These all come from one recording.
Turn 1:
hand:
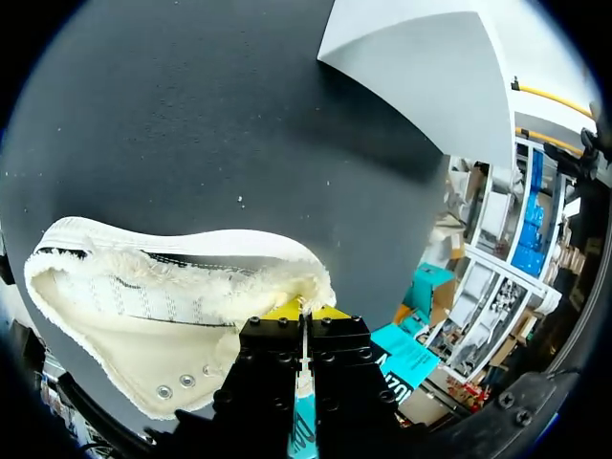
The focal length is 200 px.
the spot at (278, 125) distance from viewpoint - 14.3 cm
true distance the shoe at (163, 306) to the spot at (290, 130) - 17.4 cm
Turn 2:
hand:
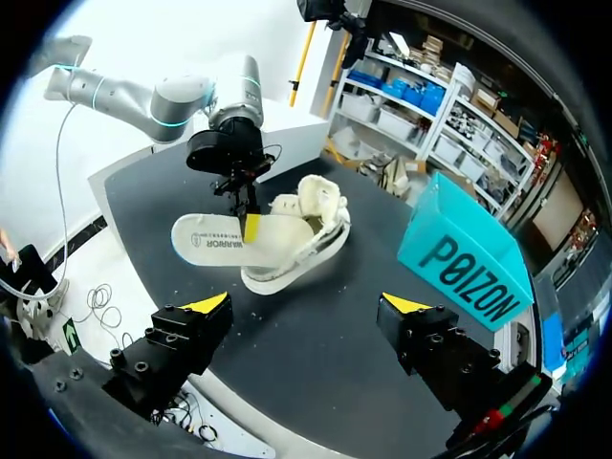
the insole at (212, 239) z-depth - 22.5 cm
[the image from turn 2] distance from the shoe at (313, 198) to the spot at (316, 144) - 35.3 cm
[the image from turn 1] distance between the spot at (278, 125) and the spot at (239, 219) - 8.0 cm
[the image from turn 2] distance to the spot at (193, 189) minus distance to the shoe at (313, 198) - 8.4 cm
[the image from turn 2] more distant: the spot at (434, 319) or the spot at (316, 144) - The spot at (316, 144)
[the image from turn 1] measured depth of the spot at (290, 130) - 14.9 cm
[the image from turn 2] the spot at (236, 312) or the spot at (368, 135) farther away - The spot at (368, 135)
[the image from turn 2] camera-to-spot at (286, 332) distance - 27.0 cm
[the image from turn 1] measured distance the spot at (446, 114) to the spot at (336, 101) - 12.2 cm
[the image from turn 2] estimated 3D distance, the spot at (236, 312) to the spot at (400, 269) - 34.9 cm
